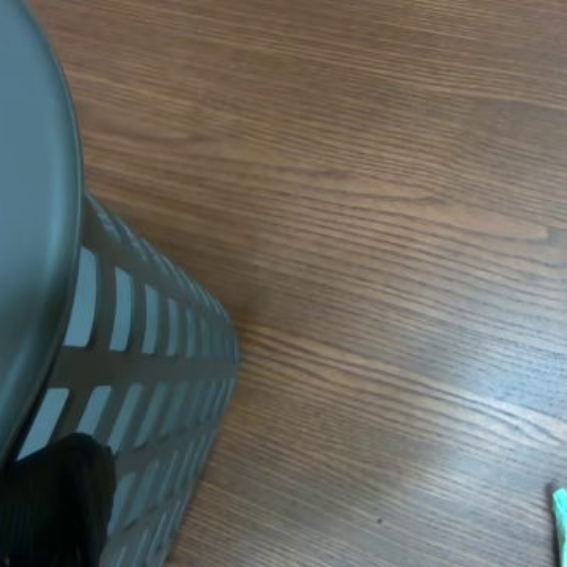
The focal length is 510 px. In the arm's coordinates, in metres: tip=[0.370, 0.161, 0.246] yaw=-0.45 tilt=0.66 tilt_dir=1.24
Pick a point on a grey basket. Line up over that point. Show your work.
Grey basket: at (22, 309)
Where the gripper would land: (383, 410)
Gap right in the image: about -0.051 m
Gap up in the image: about 0.027 m
Image right, in the arm's axes = (cos(yaw), sin(yaw)) = (cos(-0.45), sin(-0.45)) = (0.900, -0.435)
Image up, in the arm's axes = (-sin(yaw), cos(yaw)) = (0.435, 0.900)
Move = gap right * image right + gap up * image up = -0.051 * (0.900, -0.435) + 0.027 * (0.435, 0.900) = (-0.034, 0.046) m
Target = tip + move = (0.370, 0.161) + (-0.034, 0.046) = (0.336, 0.207) m
Distance to move = sqrt((-0.034)^2 + 0.046^2) = 0.057 m
Lined up before the move (within 0.02 m)? 0.057 >= 0.02, so no
